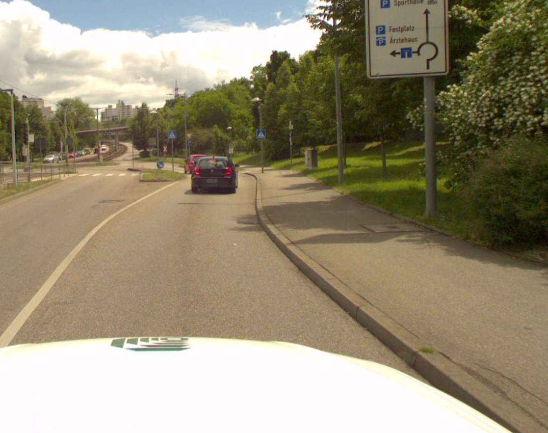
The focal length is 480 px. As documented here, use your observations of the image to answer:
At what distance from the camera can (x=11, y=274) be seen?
5.67 meters

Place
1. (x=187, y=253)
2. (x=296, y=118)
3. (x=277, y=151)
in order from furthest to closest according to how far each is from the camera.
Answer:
1. (x=277, y=151)
2. (x=296, y=118)
3. (x=187, y=253)

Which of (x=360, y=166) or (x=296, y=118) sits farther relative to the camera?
(x=296, y=118)

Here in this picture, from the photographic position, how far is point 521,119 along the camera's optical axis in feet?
26.6

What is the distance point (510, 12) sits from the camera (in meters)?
8.73

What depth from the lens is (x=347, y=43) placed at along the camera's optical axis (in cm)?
1444

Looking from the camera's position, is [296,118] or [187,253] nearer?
[187,253]

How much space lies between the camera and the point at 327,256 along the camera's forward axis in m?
7.08

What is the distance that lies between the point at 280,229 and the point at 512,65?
4414 millimetres

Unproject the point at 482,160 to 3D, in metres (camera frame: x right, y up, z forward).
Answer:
(2.67, 0.81, 7.45)

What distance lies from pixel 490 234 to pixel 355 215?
364 cm

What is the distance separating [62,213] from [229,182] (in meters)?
7.22

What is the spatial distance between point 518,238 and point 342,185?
10255 millimetres

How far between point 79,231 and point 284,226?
13.3ft

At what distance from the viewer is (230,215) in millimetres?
12409

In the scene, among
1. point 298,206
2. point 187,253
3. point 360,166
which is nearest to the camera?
point 187,253

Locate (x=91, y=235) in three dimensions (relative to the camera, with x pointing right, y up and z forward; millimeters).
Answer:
(-3492, -401, 8698)

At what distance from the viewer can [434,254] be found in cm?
716

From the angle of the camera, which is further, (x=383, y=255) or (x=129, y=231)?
(x=129, y=231)

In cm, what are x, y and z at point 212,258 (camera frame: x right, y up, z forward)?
(-97, -61, 722)

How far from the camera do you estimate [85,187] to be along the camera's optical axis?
21158mm

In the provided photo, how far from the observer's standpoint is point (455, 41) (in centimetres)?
1178

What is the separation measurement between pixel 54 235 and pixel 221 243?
3259 mm
